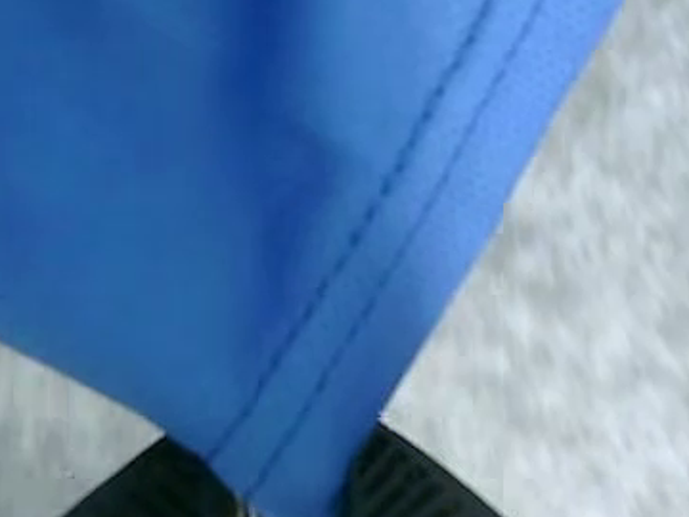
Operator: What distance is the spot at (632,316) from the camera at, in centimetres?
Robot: 14.4
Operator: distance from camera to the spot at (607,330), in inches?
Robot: 5.7
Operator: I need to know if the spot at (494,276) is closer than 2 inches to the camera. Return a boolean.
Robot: False
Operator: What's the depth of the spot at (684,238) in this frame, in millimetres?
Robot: 138
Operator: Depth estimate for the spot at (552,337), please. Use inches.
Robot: 5.7
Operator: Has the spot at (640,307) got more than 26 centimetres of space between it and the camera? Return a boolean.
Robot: False
